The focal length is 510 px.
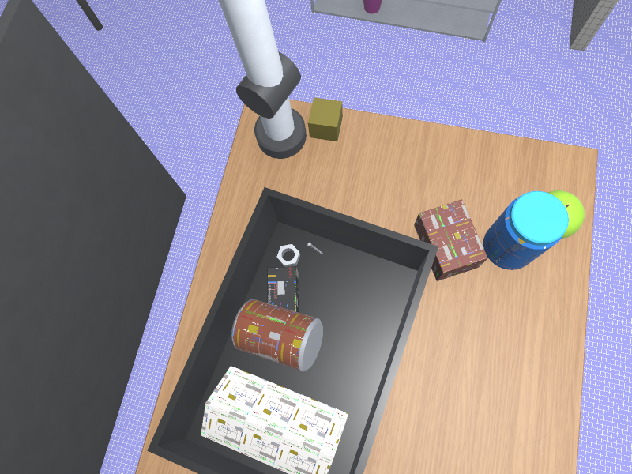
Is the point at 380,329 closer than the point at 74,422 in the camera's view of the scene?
Yes

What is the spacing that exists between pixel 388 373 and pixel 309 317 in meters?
0.128

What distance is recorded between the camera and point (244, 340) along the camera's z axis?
69.3cm

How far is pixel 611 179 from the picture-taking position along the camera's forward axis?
5.109ft

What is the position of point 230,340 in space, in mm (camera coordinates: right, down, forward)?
(-133, 160, 790)

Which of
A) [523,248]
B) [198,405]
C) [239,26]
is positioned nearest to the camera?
[239,26]

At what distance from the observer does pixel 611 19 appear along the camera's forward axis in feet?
5.673

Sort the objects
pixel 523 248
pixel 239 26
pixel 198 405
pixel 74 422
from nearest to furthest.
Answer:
pixel 239 26 < pixel 523 248 < pixel 198 405 < pixel 74 422

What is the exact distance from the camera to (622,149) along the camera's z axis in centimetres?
158.5

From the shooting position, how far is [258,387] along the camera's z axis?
0.708 m

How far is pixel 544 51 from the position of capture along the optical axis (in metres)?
1.706

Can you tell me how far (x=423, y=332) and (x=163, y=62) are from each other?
1.438 metres

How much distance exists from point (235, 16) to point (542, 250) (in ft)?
1.617

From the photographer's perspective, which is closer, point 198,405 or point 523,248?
point 523,248

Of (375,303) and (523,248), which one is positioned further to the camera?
(375,303)

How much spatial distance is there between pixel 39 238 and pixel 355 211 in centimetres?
59.7

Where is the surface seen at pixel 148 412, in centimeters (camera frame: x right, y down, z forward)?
(-46.9, 49.4, 142.8)

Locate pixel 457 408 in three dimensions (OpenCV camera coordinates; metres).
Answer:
(0.206, 0.251, 0.744)

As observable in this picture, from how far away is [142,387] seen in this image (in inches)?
57.09

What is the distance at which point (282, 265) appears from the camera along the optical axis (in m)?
0.821

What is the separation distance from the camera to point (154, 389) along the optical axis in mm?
1446

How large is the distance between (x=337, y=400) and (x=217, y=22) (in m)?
1.516

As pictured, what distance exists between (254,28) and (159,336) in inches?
43.61
